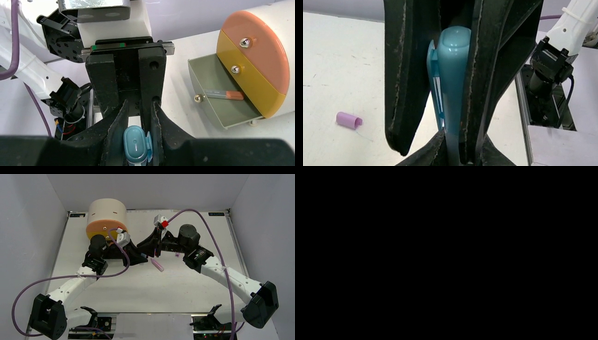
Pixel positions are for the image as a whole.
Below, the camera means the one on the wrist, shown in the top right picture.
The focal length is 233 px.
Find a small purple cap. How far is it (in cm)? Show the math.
Position in the image: (348, 120)
Edge pixels: (336, 116), (360, 125)
Apparent size = √((360 − 336)² + (125 − 116)²) = 26 px
True size ≈ 4.6 cm
Depth = focal length × true size ÷ apparent size = 233 × 4.6 ÷ 26 = 41.2 cm
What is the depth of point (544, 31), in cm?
77.4
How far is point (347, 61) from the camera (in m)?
0.550
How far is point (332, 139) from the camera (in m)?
0.420
